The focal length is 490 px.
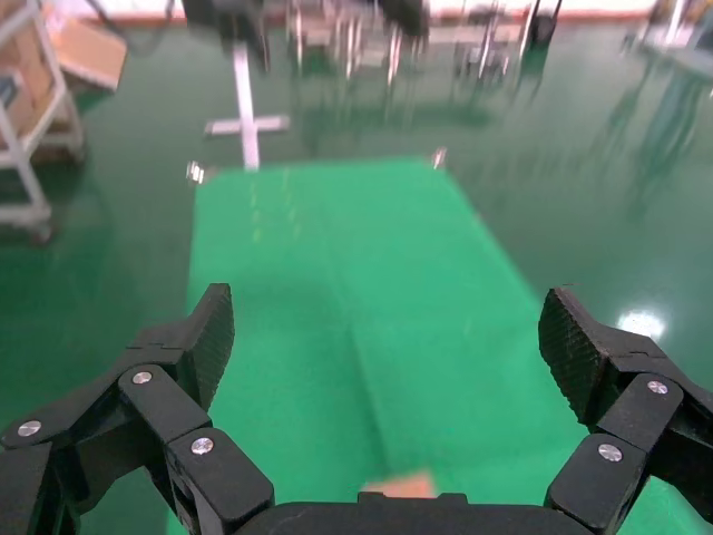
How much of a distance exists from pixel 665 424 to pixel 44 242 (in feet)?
6.908

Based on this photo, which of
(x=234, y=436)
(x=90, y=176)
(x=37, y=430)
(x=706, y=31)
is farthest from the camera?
(x=706, y=31)

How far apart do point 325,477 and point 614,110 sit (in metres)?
2.909

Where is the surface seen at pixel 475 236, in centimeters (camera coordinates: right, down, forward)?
(23.0, -5.9, 94.1)

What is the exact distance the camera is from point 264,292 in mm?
840

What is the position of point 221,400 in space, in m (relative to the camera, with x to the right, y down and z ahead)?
(-0.189, 0.186, 0.676)

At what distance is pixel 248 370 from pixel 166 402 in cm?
64.5

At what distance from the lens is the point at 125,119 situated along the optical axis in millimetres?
2573

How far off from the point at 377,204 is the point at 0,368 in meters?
1.179

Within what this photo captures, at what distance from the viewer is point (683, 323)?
5.153ft

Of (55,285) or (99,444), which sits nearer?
(99,444)

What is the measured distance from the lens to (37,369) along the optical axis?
53.58 inches

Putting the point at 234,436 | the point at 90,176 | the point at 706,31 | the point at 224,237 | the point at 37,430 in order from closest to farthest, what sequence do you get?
the point at 37,430 → the point at 234,436 → the point at 224,237 → the point at 90,176 → the point at 706,31

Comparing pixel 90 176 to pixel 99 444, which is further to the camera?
pixel 90 176

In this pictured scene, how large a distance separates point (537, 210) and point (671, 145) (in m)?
1.017

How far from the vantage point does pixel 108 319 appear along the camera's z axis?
149.9 cm

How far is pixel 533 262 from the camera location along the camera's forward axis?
1.816 m

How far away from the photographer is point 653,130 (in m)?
2.588

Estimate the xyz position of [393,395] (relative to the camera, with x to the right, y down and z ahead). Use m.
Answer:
(0.052, 0.179, 0.679)

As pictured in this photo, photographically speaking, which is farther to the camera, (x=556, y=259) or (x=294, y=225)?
(x=556, y=259)

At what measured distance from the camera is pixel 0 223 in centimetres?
188.2

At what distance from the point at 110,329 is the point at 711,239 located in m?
2.221

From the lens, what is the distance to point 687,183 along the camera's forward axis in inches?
86.72
